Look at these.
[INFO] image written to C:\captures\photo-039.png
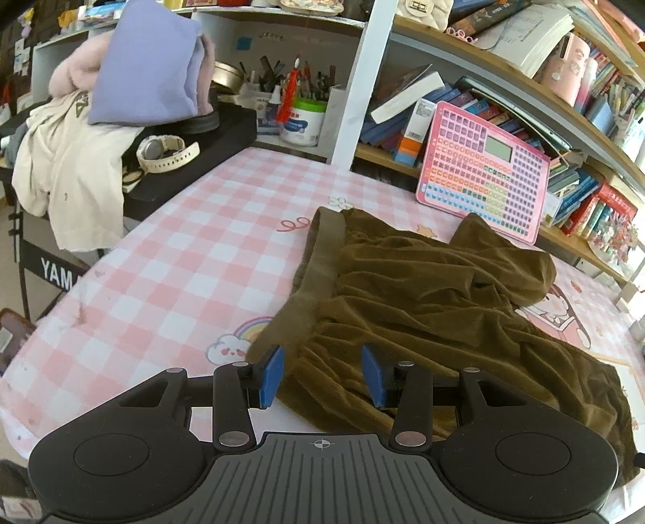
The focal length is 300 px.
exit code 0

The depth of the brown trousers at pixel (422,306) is 0.26 meters.
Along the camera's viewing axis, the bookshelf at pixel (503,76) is 0.44 meters out.
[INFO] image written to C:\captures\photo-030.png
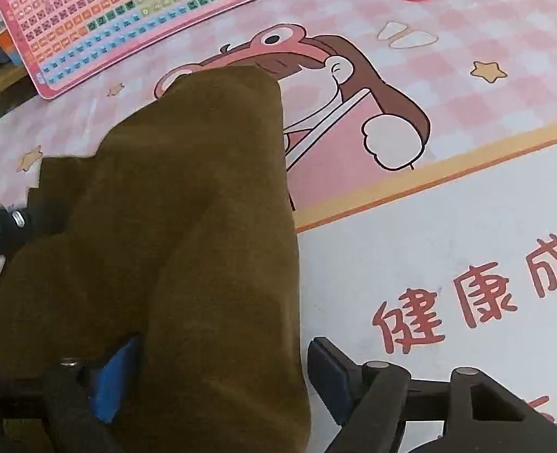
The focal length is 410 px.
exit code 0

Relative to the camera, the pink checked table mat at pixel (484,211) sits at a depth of 0.18 meters.
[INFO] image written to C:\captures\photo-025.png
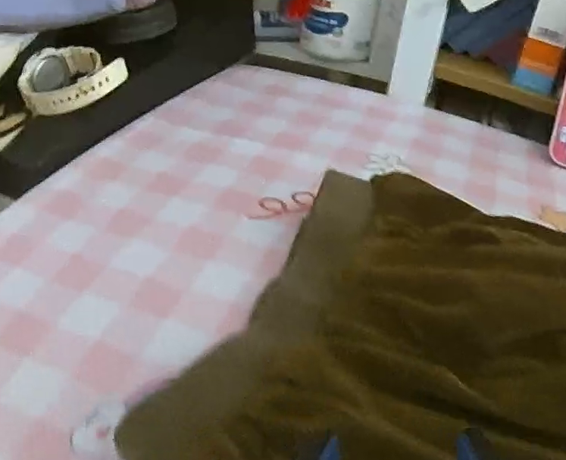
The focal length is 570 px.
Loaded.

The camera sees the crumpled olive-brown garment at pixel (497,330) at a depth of 0.23 meters.
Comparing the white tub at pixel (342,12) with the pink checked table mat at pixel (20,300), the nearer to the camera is the pink checked table mat.
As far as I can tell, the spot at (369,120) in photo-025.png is 0.50 meters from the camera.
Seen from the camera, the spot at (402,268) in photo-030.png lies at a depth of 0.18 meters.
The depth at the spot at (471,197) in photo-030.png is 0.19 meters.
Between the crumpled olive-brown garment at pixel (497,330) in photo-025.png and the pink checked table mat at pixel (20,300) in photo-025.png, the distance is 0.24 meters.
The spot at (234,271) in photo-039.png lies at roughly 0.28 meters from the camera.
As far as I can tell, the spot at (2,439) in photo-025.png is 0.21 meters from the camera.
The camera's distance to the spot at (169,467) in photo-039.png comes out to 0.05 meters.
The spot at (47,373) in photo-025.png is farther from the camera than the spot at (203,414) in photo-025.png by 0.05 meters.
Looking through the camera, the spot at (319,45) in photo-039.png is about 0.63 meters away.
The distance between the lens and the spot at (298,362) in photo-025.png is 0.22 meters.
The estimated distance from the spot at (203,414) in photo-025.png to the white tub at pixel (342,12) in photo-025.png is 0.52 meters.
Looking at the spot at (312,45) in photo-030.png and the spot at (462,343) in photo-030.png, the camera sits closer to the spot at (462,343) in photo-030.png.
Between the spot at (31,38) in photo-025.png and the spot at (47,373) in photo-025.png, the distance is 0.34 meters.
